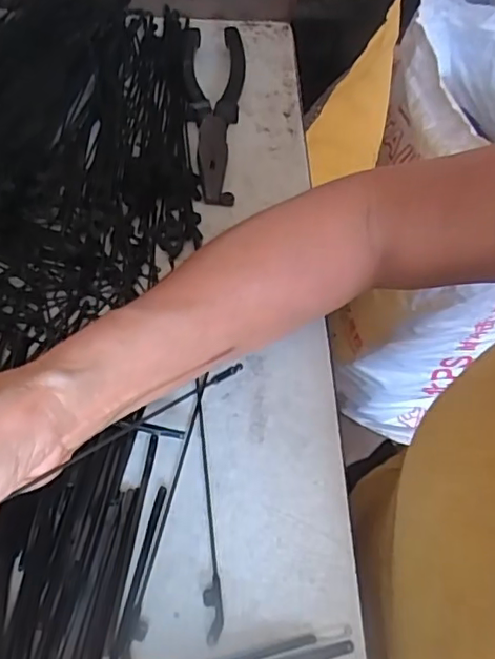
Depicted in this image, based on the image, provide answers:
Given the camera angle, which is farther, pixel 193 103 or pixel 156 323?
pixel 193 103

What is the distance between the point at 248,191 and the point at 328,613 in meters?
0.263

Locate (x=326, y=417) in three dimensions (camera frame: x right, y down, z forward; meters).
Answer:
(0.043, 0.047, 0.348)

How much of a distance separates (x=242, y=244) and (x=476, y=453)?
5.55 inches

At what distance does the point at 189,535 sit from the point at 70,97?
32.1 centimetres

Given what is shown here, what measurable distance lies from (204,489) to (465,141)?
55.6 centimetres

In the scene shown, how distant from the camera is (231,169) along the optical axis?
1.409ft

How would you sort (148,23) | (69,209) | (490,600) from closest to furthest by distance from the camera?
(490,600), (69,209), (148,23)

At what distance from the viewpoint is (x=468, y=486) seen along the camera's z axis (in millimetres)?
252

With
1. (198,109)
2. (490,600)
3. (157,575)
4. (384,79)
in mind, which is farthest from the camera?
(384,79)

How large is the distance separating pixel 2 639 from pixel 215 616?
96 mm

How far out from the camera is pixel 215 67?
479 millimetres

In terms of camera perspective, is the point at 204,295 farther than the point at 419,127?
No

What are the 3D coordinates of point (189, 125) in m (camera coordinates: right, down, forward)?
(-0.045, -0.156, 0.437)

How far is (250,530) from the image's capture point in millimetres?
316

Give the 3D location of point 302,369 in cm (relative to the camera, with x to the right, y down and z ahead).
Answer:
(3.1, 2.2, 35.8)

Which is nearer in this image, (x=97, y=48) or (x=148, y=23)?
(x=97, y=48)

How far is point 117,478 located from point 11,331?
0.110 m

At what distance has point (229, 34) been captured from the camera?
479mm

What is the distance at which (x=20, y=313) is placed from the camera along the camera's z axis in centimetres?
35.3

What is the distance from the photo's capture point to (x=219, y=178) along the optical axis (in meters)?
0.424

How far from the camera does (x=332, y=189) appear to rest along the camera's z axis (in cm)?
33.0

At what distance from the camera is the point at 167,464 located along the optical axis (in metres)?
0.321
